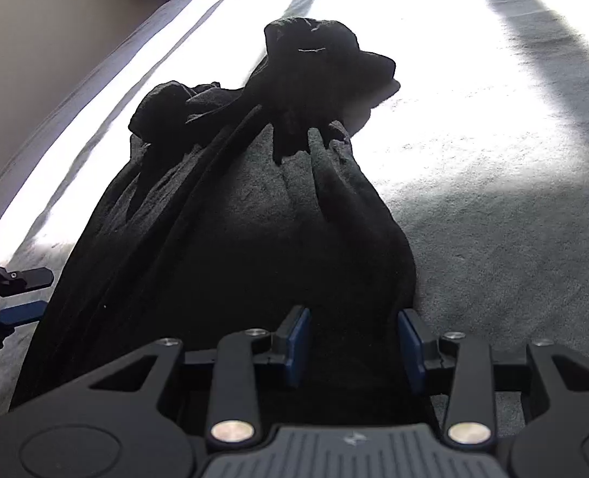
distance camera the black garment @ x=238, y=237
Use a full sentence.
Along the camera's viewing axis, the black garment @ x=238, y=237 is 25.9 centimetres out.
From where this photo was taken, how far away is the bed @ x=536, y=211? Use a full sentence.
The scene depth at the bed @ x=536, y=211 is 17.0 centimetres.
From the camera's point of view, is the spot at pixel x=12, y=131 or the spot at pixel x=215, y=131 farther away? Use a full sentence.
Comparing the spot at pixel x=215, y=131 with the spot at pixel x=12, y=131, the object at greater depth is the spot at pixel x=12, y=131.
